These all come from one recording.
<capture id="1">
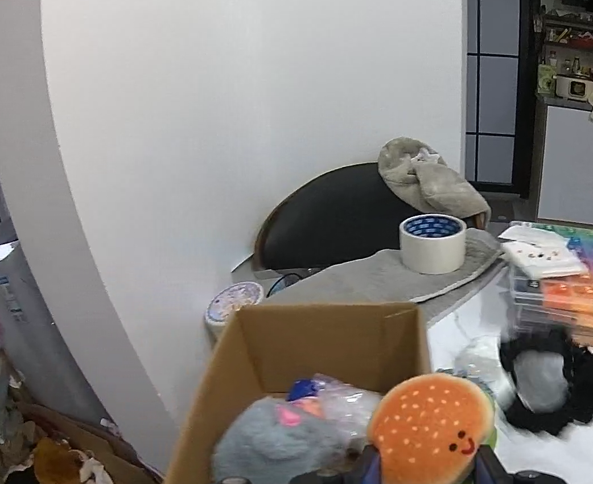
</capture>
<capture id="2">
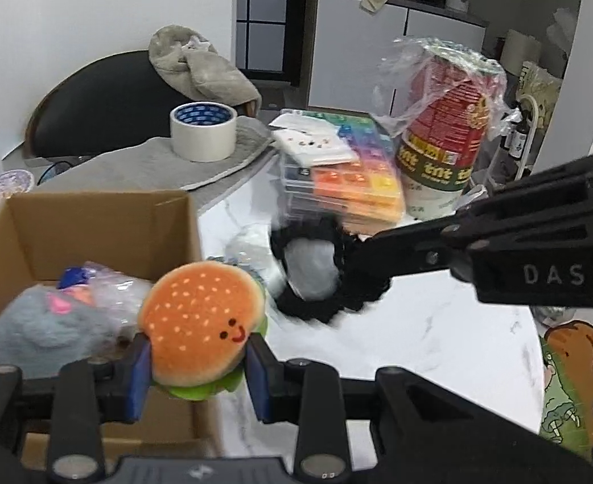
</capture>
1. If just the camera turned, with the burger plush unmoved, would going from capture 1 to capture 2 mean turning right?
Yes
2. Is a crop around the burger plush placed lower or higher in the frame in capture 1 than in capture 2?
Lower
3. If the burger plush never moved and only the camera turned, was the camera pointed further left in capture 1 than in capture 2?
Yes
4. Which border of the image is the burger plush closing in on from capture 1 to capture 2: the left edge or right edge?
Left edge
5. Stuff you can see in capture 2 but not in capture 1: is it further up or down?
Down
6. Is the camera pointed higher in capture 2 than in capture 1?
No
